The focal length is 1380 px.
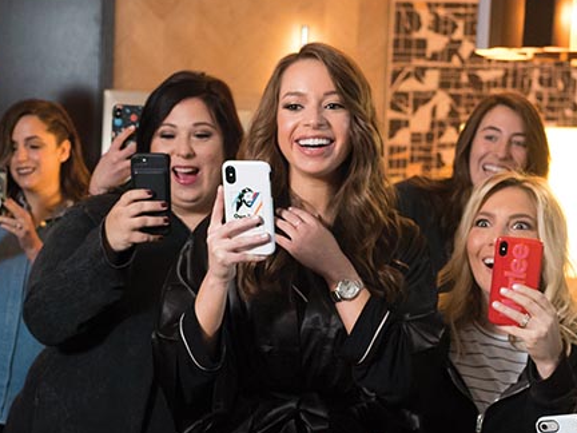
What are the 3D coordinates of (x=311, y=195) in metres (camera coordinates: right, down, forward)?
(0.05, -0.04, 2.86)

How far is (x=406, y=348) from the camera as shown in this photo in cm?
270

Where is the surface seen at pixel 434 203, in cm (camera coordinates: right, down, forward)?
(39, -3, 382)

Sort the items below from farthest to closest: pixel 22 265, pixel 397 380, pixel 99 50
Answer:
1. pixel 99 50
2. pixel 22 265
3. pixel 397 380

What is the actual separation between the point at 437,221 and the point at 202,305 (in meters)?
1.26

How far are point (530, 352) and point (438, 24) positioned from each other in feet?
13.7

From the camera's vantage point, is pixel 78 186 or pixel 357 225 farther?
pixel 78 186

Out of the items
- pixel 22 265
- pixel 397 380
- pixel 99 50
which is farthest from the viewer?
pixel 99 50

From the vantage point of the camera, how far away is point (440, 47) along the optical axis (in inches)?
269

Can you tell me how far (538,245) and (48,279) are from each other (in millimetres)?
1001

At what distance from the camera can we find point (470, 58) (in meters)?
6.84

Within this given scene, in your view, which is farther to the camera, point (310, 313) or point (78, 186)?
point (78, 186)

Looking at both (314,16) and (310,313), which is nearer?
(310,313)

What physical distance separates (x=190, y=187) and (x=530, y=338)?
762 millimetres

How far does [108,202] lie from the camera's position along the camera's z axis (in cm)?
287

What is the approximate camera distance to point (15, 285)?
135 inches

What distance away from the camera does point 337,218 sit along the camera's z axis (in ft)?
9.36

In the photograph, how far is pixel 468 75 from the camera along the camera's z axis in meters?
6.86

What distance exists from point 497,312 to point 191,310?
64 centimetres

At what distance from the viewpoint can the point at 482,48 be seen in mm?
4640

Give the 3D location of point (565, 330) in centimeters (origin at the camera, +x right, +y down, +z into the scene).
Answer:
(58, 24, 296)

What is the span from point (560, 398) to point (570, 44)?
6.17 feet

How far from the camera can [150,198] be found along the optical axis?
106 inches
